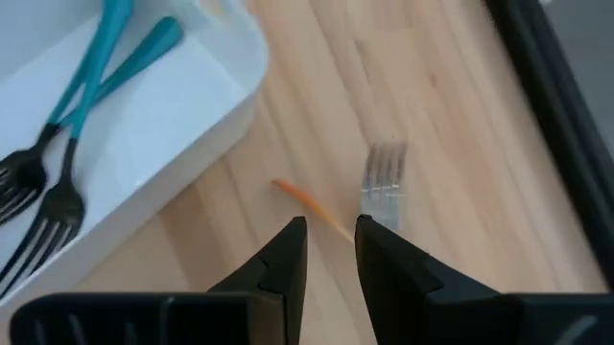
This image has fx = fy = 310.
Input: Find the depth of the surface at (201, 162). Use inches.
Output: The camera sees the surface at (201, 162) at a depth of 7.8 inches.
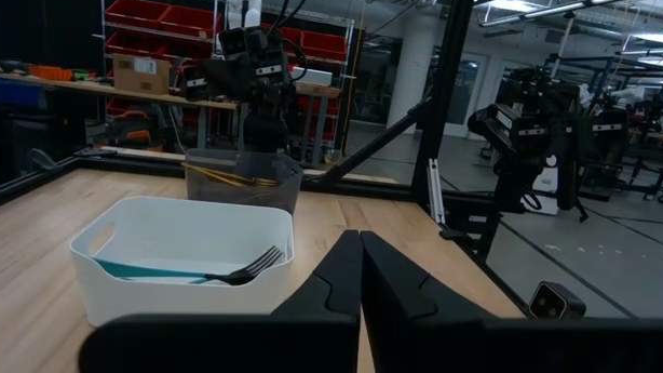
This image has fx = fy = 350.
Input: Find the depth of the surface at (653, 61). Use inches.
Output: The camera sees the surface at (653, 61) at a depth of 166.9 inches.
